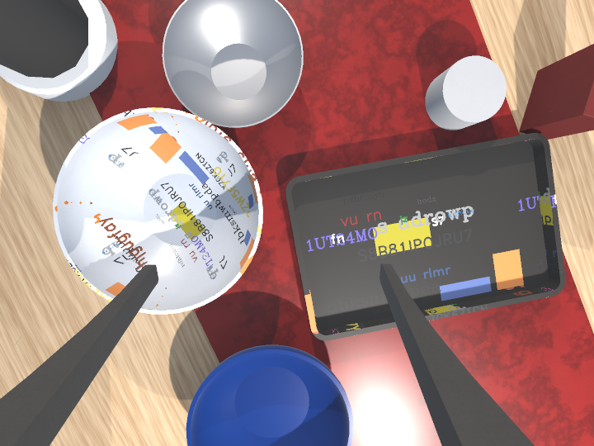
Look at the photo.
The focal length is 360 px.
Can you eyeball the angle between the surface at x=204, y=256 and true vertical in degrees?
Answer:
56
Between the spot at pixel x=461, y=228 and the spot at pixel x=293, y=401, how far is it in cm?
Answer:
20.1
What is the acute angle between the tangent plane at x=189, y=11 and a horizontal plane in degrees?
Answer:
66
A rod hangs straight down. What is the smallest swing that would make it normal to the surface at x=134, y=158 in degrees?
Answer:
40
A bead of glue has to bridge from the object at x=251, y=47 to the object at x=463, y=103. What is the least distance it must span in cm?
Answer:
10.1
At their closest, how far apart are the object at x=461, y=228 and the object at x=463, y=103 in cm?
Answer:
1.4
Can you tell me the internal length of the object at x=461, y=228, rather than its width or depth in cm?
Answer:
19.9
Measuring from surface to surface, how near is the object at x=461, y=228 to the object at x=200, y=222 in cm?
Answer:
2.5
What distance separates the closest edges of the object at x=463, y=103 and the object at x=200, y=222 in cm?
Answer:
14.6
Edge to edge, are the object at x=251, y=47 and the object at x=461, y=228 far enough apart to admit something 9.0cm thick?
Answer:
no
